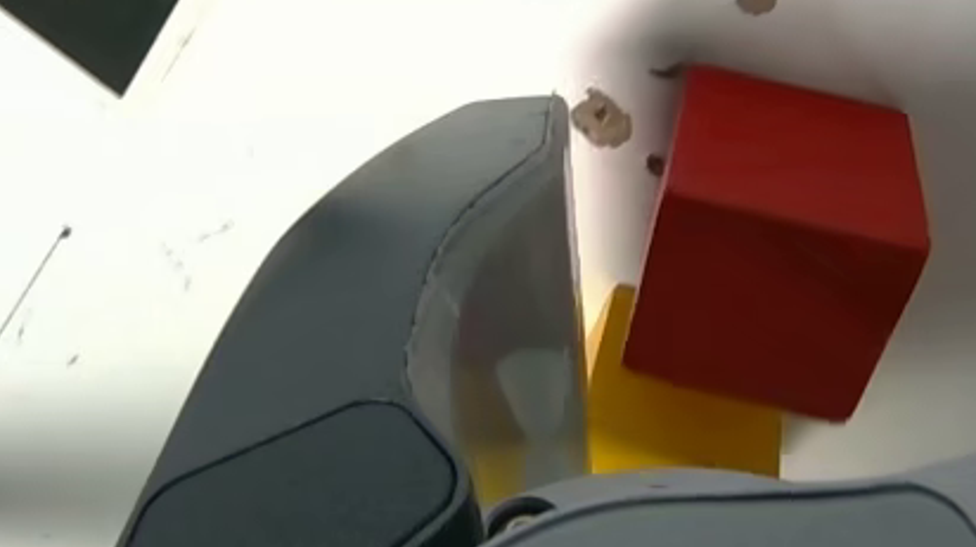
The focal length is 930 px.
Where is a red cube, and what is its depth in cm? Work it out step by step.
Pixel: (787, 247)
Edge pixels: (658, 218), (916, 278)
Apparent size = √((916 − 658)² + (278 − 218)²) = 265 px
True size ≈ 3.7 cm
Distance = focal length × true size / apparent size = 930 × 3.7 / 265 = 13.0 cm
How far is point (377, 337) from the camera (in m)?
0.082
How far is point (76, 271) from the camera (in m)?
0.243
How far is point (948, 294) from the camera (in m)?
0.183
